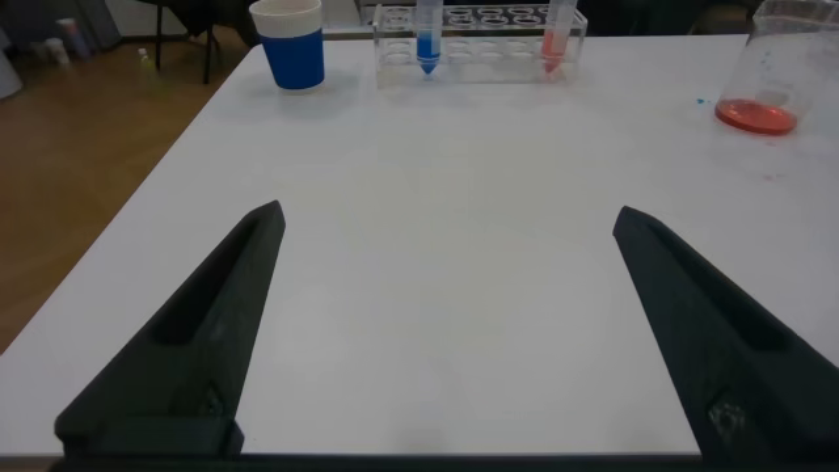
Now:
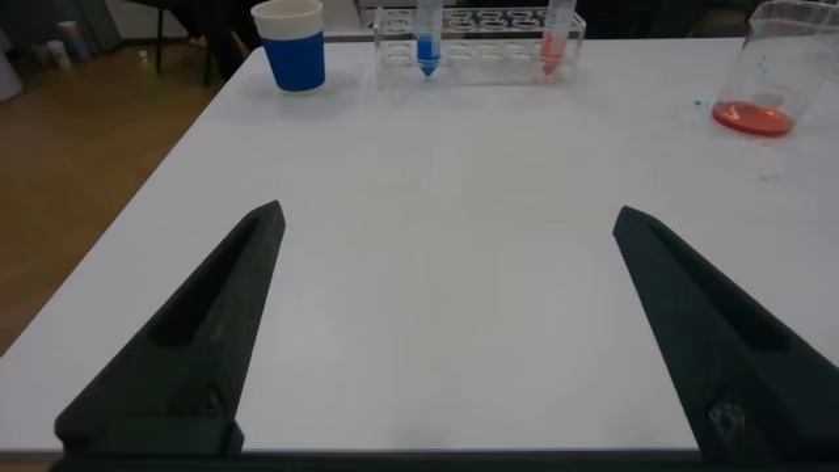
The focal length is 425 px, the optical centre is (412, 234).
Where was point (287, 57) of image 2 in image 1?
[286, 55]
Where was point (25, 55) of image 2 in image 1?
[24, 53]
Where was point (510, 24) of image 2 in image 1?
[511, 21]
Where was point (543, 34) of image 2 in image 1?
[544, 32]
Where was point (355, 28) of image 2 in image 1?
[355, 25]
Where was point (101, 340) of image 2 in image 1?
[98, 341]
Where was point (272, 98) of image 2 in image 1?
[270, 97]
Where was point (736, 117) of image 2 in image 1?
[739, 115]
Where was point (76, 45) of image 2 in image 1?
[75, 42]
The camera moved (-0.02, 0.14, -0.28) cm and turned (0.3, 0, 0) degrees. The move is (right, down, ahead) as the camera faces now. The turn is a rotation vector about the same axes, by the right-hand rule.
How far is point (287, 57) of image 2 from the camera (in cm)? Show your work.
In image 1: (286, 55)
Lens distortion: small
With the camera's turn undone = (286, 55) rotated by (-0.3, 0, 0) degrees = (286, 58)
Parallax in x = 286 − 287 = -1 px, too small to triangulate
Depth by eye ≈ 46.7 cm
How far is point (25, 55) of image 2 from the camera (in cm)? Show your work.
In image 1: (24, 53)
Lens distortion: small
With the camera's turn undone = (24, 53) rotated by (-0.3, 0, 0) degrees = (25, 56)
Parallax in y = 56 − 55 = 1 px, too small to triangulate
Depth by eye ≈ 264.4 cm
